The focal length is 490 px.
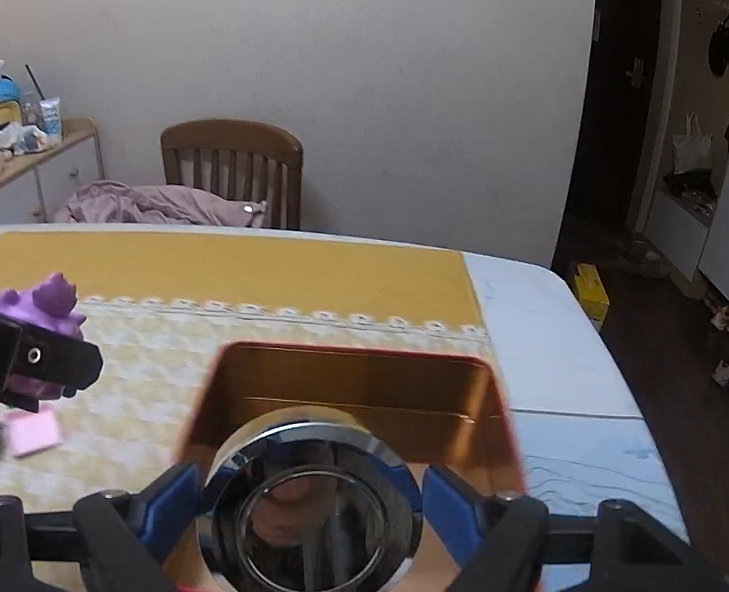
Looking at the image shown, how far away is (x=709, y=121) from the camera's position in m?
2.248

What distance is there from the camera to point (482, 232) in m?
1.335

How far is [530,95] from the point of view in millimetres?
1143

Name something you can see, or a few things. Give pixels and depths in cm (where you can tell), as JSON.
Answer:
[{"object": "red tin", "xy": [358, 367], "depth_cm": 33.3}, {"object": "round gold jar", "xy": [307, 513]}]

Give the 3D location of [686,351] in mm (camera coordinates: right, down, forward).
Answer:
(1397, 190, 1822)

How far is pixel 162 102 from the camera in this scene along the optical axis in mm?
1164

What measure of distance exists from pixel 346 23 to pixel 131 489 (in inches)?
44.05

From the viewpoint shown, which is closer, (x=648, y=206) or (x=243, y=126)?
(x=243, y=126)

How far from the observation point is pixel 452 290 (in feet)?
1.730

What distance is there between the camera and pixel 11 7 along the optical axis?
0.965 m

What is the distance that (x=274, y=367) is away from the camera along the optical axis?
0.332m

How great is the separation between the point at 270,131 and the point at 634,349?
1.584 m

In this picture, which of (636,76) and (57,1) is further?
(636,76)

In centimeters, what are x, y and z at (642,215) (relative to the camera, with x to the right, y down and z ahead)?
(171.8, -53.7, 271.5)

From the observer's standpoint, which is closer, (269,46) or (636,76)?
(269,46)

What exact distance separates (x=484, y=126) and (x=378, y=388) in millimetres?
1027

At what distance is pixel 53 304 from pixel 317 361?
0.192m

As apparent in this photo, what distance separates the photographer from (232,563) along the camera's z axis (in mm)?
118
